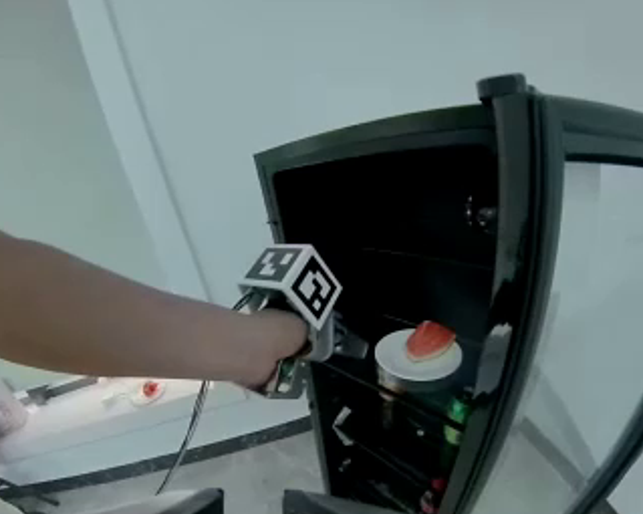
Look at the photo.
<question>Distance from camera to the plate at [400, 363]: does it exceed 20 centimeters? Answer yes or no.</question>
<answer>yes</answer>
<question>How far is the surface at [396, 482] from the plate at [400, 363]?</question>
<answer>About 42.9 centimeters, straight-line.</answer>
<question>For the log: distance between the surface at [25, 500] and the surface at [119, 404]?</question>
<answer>90.5 centimeters or so.</answer>
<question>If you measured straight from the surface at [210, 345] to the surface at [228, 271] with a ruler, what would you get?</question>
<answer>About 71.1 centimeters, straight-line.</answer>
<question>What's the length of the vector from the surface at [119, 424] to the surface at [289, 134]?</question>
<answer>That's roughly 119.5 centimeters.</answer>
